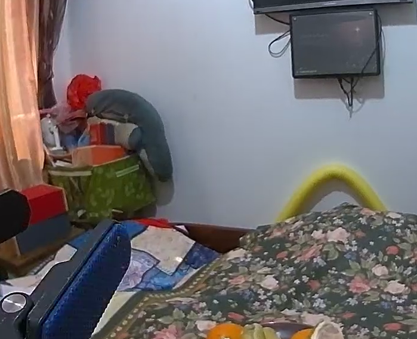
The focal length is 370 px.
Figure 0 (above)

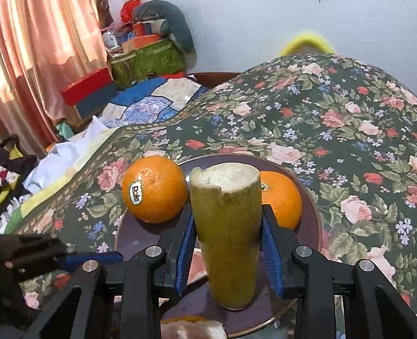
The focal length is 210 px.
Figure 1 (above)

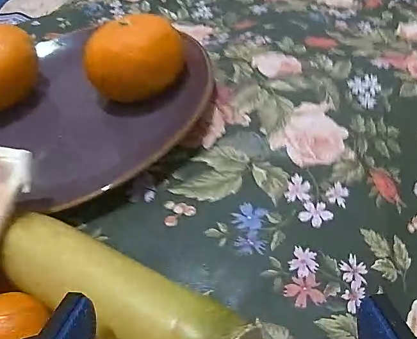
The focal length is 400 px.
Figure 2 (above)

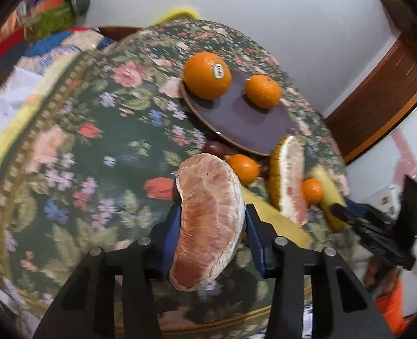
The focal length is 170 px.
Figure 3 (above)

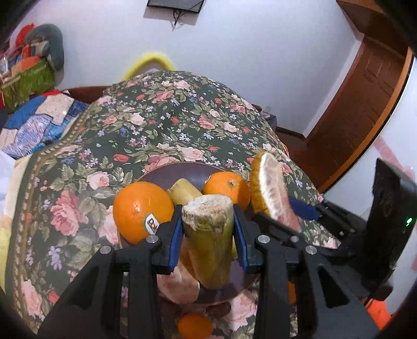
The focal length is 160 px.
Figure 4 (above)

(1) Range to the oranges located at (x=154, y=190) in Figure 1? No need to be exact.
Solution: 0.2 m
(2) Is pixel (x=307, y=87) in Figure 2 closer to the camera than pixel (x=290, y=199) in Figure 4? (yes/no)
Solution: no
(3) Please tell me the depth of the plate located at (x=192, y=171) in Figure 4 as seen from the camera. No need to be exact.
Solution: 0.2 m
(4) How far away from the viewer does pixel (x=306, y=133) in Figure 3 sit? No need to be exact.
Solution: 0.3 m
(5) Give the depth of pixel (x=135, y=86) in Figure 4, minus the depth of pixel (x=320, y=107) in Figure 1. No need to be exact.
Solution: 0.1 m
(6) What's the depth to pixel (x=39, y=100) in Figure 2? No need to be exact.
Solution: 0.3 m
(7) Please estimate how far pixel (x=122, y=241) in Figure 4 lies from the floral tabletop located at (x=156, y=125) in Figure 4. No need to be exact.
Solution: 0.3 m
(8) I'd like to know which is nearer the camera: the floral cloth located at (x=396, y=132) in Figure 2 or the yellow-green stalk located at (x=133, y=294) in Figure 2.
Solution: the yellow-green stalk
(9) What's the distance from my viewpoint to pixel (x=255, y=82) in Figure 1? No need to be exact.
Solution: 0.5 m
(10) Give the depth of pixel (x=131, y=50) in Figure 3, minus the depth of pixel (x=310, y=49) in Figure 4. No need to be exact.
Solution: -0.9 m
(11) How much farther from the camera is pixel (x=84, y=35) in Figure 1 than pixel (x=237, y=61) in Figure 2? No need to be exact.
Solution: 1.0 m
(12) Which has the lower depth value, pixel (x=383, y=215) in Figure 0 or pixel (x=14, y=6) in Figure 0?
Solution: pixel (x=383, y=215) in Figure 0
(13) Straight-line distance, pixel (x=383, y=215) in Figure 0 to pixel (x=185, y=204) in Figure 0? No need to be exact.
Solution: 1.4 m
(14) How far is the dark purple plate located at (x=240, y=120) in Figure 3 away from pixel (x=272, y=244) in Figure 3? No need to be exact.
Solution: 0.2 m
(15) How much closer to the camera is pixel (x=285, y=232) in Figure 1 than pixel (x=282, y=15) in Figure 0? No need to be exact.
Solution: 1.5 m
